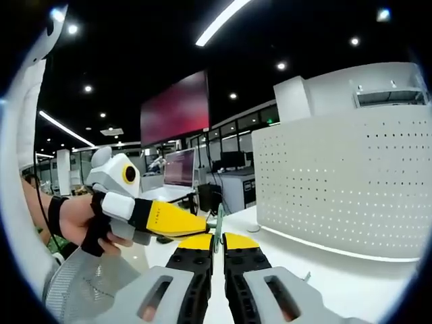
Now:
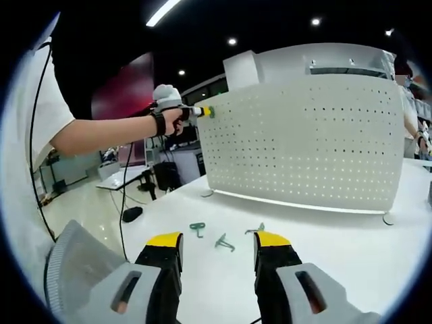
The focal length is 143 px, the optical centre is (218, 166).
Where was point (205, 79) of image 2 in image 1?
[256, 105]
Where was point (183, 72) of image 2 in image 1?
[235, 96]
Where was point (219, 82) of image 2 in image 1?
[269, 108]
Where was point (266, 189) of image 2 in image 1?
[311, 231]
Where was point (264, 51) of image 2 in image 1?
[313, 77]
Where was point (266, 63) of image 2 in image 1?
[316, 89]
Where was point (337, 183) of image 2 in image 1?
[382, 230]
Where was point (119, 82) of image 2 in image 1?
[171, 99]
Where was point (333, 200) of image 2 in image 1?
[374, 247]
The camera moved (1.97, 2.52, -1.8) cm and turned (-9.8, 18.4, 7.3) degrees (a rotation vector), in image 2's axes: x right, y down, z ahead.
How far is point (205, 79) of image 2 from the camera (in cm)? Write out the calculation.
In image 1: (256, 105)
Lens distortion: too large to triangulate
Depth ~ 363.3 cm
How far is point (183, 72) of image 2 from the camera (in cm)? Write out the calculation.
In image 1: (235, 96)
Lens distortion: too large to triangulate
Depth ~ 313.5 cm
